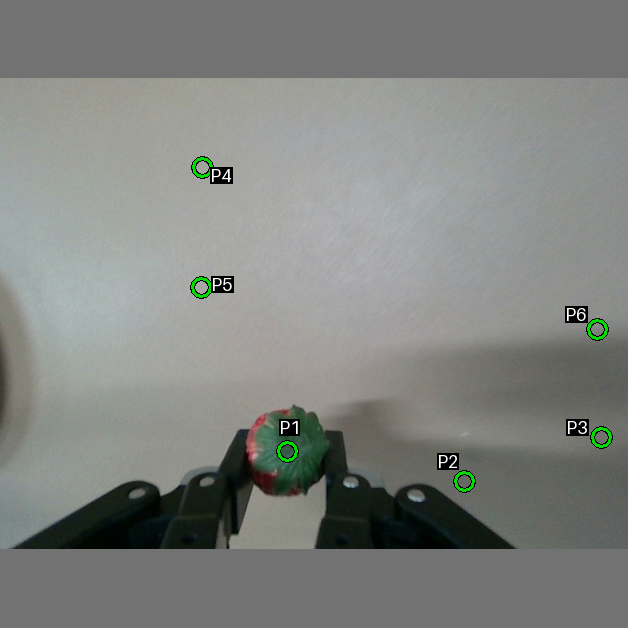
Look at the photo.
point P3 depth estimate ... 0.16 metres
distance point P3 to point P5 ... 0.21 metres
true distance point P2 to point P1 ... 0.10 metres
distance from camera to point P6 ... 0.15 metres
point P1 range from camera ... 0.13 metres
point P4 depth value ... 0.22 metres
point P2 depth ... 0.18 metres
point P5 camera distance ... 0.23 metres
